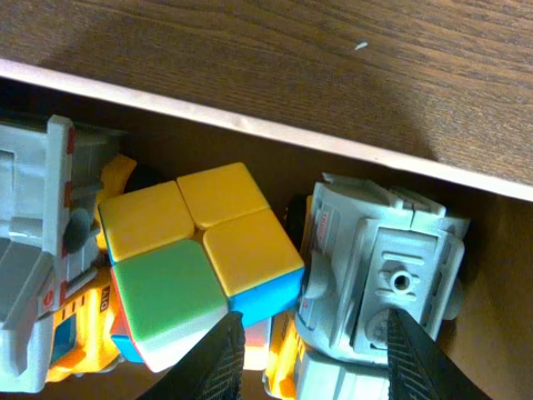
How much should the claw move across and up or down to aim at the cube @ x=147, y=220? left by 0.056 meters / up by 0.012 meters
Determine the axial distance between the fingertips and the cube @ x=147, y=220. 0.040 meters
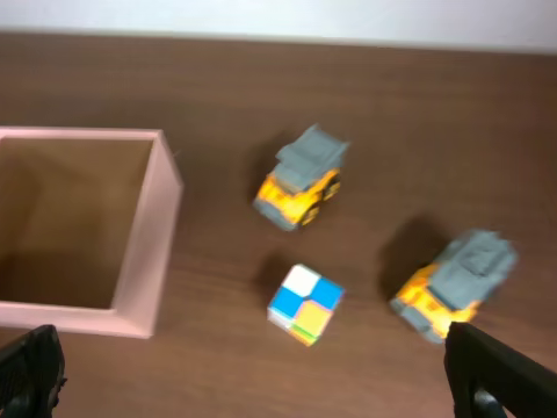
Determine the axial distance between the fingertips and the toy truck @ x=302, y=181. 0.291 meters
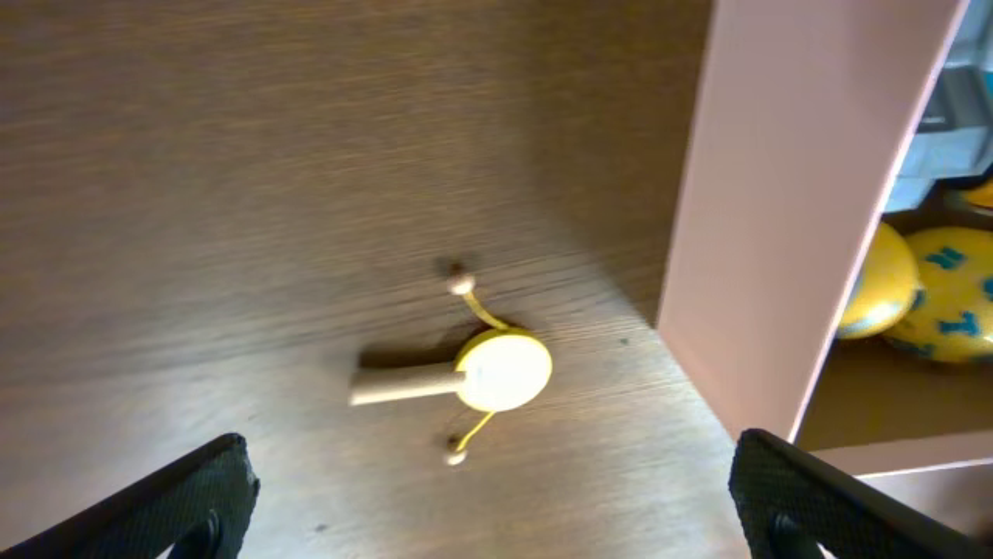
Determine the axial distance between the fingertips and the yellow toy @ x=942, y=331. 0.120 meters
